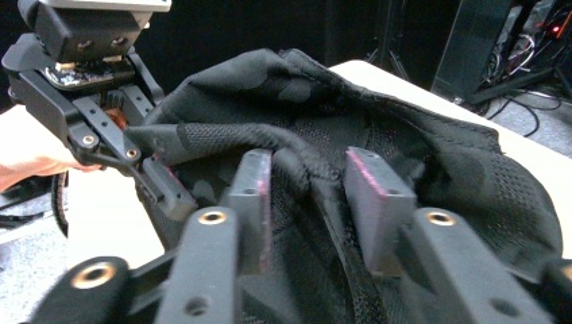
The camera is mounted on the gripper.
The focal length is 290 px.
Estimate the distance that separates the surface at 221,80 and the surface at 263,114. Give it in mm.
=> Roughly 25 millimeters in a straight line.
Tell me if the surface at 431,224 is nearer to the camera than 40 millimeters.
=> No
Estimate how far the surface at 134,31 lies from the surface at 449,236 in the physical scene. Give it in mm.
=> About 195 millimeters, straight-line.
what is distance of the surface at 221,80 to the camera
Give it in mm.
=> Depth: 138 millimeters.
